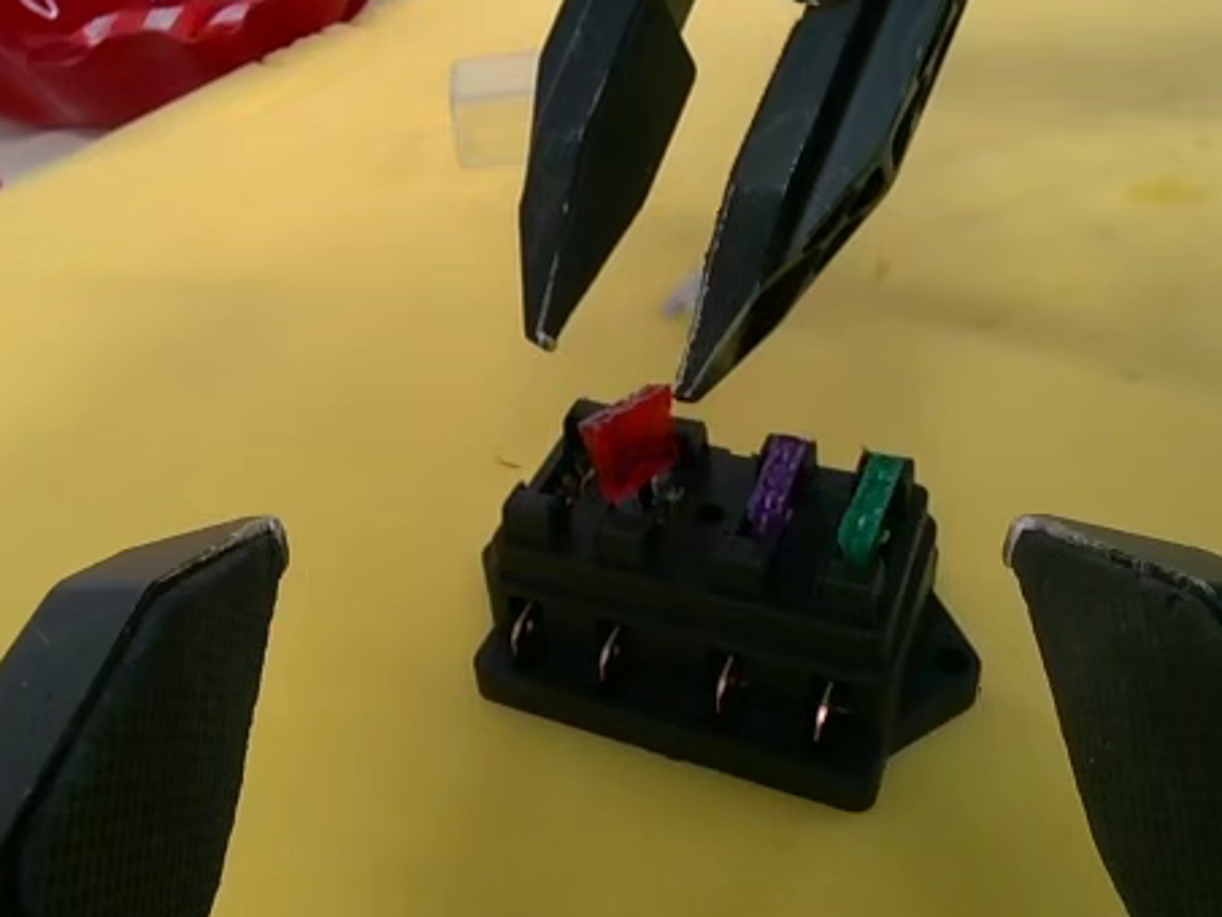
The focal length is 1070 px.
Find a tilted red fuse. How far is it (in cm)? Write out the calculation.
Pixel: (623, 439)
Endpoints: (589, 466), (674, 424)
Apparent size = sqrt((674 - 589)^2 + (466 - 424)^2) = 95 px
True size: about 1.5 cm
Distance from the camera = focal length * true size / apparent size = 1070 * 1.5 / 95 = 16.9 cm
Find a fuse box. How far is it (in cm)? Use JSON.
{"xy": [720, 618], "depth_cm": 15.2}
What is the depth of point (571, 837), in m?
0.152
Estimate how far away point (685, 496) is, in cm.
16.6
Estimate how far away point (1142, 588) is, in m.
0.082
